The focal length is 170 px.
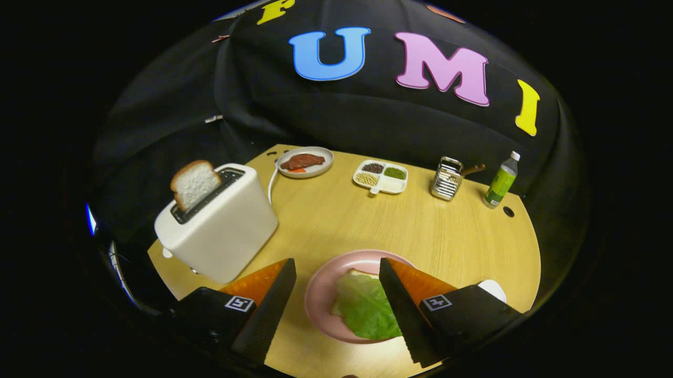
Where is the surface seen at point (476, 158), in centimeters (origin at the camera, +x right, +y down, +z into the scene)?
(55.2, -17.4, 52.9)

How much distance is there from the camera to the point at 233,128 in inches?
30.05

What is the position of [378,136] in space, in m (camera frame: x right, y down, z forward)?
(0.148, -0.271, 0.632)

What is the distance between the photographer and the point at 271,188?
1.664ft

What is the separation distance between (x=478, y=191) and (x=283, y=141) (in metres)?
0.900

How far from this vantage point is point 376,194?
474 millimetres

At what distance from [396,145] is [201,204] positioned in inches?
25.95

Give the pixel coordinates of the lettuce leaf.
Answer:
(366, 307)

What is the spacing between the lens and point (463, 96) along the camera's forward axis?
15.40 inches

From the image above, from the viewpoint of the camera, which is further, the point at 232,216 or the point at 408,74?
the point at 408,74

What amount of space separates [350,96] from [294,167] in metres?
0.376

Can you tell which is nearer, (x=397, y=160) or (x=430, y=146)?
(x=430, y=146)

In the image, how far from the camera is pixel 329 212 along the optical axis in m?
0.420

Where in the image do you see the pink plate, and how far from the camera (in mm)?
[320, 294], 237 mm

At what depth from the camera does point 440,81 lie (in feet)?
1.275

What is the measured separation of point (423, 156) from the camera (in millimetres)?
619

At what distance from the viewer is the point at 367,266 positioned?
11.32 inches

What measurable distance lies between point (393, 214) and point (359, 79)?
21.77 inches

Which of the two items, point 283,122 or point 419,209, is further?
point 283,122
